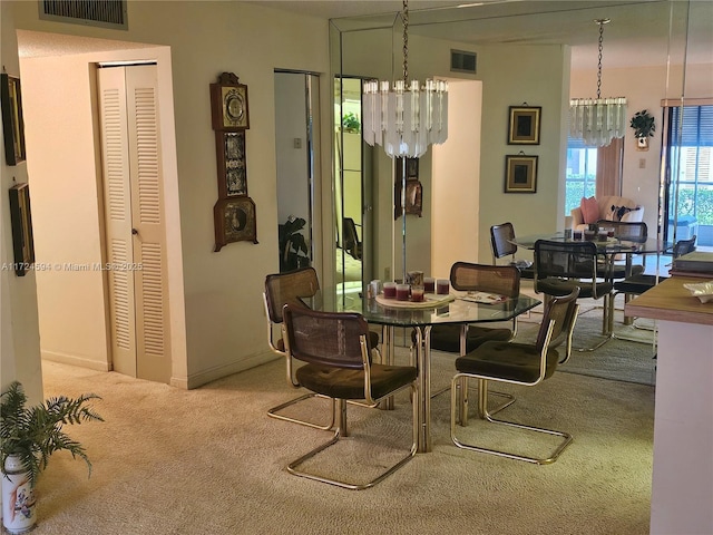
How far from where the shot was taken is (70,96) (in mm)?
5012

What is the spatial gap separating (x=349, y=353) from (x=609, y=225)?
229 centimetres

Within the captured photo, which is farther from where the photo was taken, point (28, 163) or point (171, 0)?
point (28, 163)

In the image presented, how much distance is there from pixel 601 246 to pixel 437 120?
1533 mm

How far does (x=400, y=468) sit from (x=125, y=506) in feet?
4.07

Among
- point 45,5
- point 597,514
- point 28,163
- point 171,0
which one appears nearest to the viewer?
point 597,514

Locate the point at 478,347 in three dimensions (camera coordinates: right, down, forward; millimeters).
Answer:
(646, 422, 4105)

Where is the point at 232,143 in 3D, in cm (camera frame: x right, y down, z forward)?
(-79, -79, 492)

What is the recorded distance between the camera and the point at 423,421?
383 centimetres

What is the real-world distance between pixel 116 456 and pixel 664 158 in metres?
3.49

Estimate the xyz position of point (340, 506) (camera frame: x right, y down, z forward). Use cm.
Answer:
(-7, 101, 327)

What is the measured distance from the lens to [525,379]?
141 inches

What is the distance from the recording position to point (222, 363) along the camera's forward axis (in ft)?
16.6

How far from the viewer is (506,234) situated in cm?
526

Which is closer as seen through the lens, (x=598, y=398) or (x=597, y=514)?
(x=597, y=514)

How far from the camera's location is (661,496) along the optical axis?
2.68m

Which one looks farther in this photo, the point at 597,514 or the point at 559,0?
the point at 559,0

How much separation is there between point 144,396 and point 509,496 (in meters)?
2.38

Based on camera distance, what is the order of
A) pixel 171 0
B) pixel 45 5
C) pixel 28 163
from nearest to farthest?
pixel 45 5 < pixel 171 0 < pixel 28 163

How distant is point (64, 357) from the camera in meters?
5.41

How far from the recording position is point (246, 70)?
5.03m

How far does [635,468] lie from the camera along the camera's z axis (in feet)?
11.8

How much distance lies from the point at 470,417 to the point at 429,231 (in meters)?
1.70
